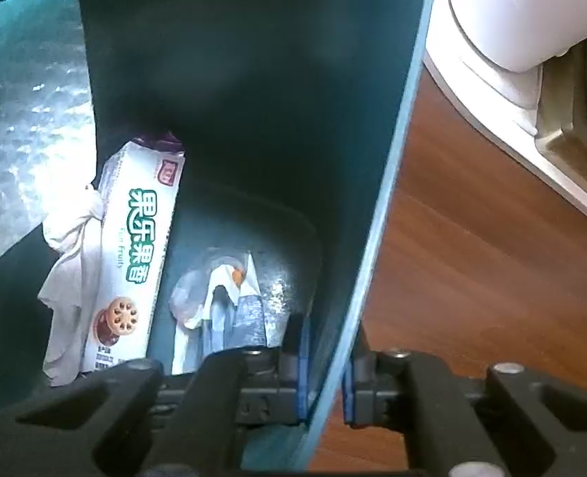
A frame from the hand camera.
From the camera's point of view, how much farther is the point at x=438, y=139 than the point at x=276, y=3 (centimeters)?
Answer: roughly 37.7 cm
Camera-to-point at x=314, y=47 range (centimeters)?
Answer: roughly 18.8 cm
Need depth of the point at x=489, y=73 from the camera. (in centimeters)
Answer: roughly 59.0 cm
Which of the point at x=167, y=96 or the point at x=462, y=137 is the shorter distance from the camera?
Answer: the point at x=167, y=96
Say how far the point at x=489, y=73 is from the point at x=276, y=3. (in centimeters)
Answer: roughly 49.3 cm
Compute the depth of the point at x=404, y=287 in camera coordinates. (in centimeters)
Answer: roughly 51.1 cm
